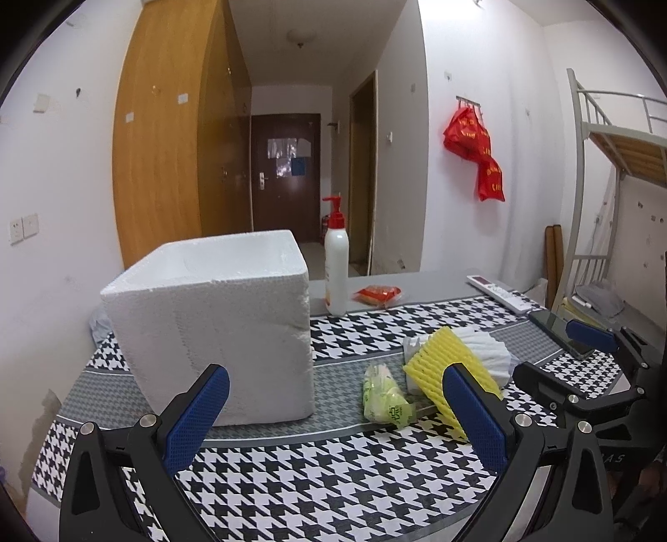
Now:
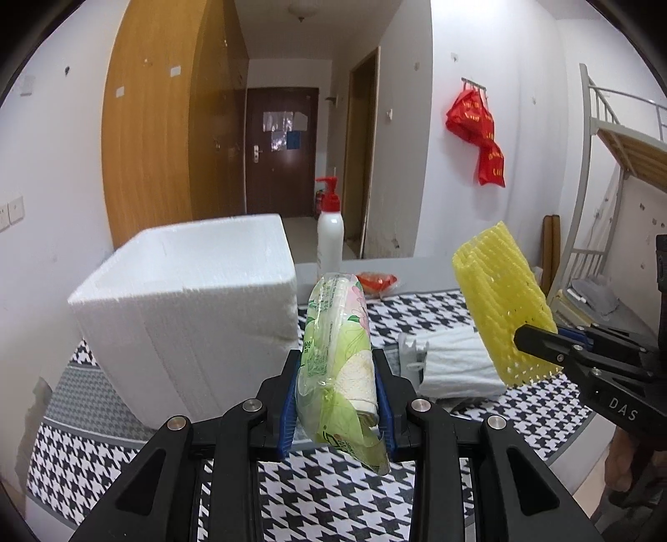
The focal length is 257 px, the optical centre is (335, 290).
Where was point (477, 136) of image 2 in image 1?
[474, 153]
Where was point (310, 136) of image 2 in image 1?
[314, 162]
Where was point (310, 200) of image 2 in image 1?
[316, 227]
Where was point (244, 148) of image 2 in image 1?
[250, 175]
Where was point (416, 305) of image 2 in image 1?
[420, 314]
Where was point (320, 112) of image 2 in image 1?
[322, 138]
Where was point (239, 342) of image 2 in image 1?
[259, 329]
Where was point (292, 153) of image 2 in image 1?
[297, 180]
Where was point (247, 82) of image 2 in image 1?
[251, 109]
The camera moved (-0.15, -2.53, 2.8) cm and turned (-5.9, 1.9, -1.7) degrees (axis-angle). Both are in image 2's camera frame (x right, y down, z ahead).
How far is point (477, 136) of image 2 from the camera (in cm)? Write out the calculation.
Same point in image 1: (474, 153)
Lens distortion: too large to triangulate
Depth ≈ 109.3 cm
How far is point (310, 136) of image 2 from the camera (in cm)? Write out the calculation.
Same point in image 1: (314, 162)
Lens distortion: too large to triangulate
Depth ≈ 324.1 cm
